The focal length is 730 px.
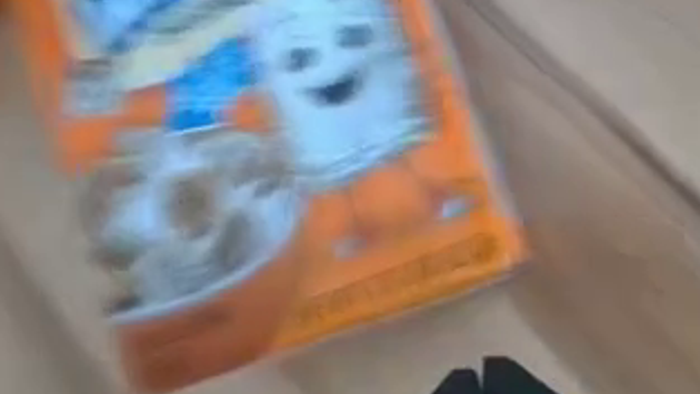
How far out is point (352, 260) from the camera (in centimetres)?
12.4

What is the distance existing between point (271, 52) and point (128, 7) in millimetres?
30

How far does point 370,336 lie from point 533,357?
3.6cm

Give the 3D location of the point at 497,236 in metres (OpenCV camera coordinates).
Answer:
(0.025, 0.007, 0.122)

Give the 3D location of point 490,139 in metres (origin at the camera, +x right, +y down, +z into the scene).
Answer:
(0.030, -0.012, 0.153)

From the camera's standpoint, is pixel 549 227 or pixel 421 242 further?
pixel 549 227

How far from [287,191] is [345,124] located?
1.5 centimetres

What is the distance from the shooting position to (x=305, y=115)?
0.420 ft

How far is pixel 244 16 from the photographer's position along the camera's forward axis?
131mm

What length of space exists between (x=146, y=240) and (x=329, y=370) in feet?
0.170

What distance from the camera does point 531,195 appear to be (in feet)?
0.489

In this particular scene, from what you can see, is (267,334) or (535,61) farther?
(535,61)

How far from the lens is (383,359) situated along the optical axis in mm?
157

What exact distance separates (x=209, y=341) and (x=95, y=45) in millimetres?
59

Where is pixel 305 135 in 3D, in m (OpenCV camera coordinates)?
(-0.007, -0.010, 0.128)

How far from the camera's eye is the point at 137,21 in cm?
13.8

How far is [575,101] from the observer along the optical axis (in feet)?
0.484

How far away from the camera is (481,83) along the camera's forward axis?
15.5cm

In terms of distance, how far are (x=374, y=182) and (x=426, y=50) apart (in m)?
0.025

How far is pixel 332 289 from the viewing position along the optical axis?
0.410ft

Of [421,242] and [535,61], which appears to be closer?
[421,242]
